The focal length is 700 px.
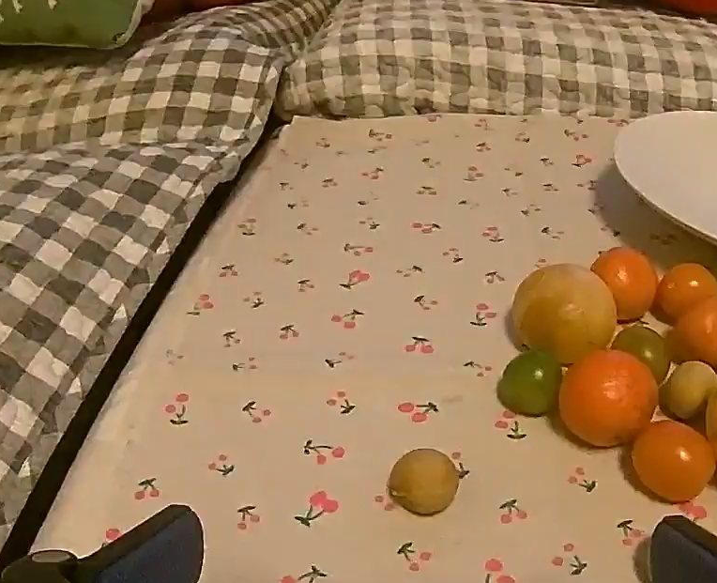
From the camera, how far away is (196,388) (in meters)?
0.32

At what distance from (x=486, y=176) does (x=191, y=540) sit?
388 millimetres

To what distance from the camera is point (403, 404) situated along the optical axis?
0.31 m

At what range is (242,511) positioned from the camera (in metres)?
0.27

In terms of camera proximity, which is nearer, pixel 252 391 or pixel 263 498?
pixel 263 498

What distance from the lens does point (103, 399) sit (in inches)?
12.91

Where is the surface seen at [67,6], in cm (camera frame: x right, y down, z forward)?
(-23.9, -23.4, 50.0)

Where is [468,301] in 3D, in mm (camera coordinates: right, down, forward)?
(58, 5, 365)

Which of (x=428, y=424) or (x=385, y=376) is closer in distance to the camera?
(x=428, y=424)

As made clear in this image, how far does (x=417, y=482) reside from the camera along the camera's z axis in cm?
25.4

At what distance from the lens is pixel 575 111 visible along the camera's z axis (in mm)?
538

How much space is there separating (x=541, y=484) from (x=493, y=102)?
14.25 inches

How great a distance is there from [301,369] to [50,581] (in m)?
0.25

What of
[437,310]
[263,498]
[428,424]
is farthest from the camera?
[437,310]

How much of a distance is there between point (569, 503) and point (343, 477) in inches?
3.62

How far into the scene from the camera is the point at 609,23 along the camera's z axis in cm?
57.2

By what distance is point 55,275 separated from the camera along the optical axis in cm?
32.8

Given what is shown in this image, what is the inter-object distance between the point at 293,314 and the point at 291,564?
15.1cm

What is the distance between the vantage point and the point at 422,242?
412 mm

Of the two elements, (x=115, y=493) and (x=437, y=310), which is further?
(x=437, y=310)

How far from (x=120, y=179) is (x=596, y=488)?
0.31 m

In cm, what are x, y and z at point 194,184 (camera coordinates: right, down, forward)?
(-9.8, -6.5, 40.9)

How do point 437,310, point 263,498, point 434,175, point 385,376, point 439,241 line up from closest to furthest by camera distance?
point 263,498 < point 385,376 < point 437,310 < point 439,241 < point 434,175
